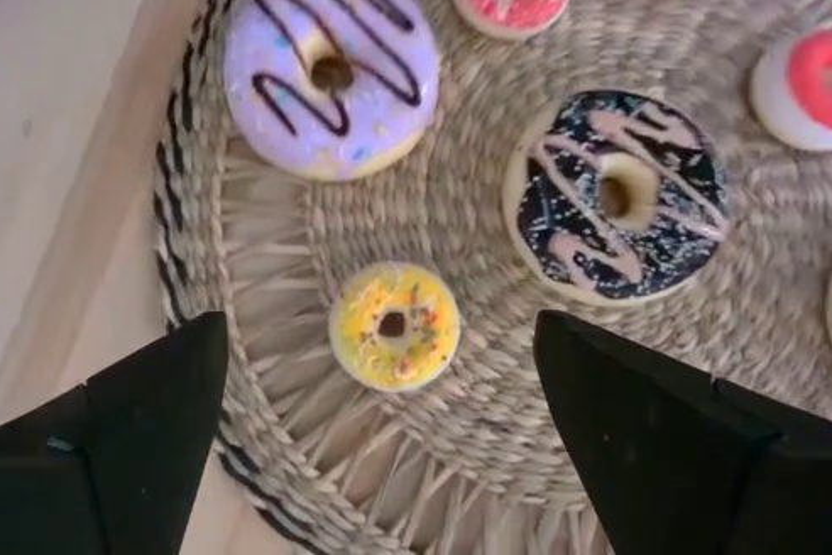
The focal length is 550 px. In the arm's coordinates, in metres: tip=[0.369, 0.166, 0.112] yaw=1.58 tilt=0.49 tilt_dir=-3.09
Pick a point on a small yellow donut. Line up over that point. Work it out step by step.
Small yellow donut: at (393, 327)
Going straight down, the gripper lands at: (375, 331)
Gap right in the picture: about 0.007 m
Gap up in the picture: about 0.001 m
Picture right, in the arm's axes = (cos(yaw), sin(yaw)) = (cos(1.58), sin(1.58)) = (-0.009, 1.000)
Picture up, in the arm's axes = (-sin(yaw), cos(yaw)) = (-1.000, -0.009)
Move = gap right * picture right + gap up * picture up = 0.007 * (-0.009, 1.000) + 0.001 * (-1.000, -0.009) = (-0.001, 0.007) m
Goal = tip + move = (0.369, 0.166) + (-0.001, 0.007) = (0.368, 0.173) m
Distance to move = sqrt((-0.001)^2 + 0.007^2) = 0.007 m
Lined up already (within 0.02 m)? 0.007 < 0.02, so yes
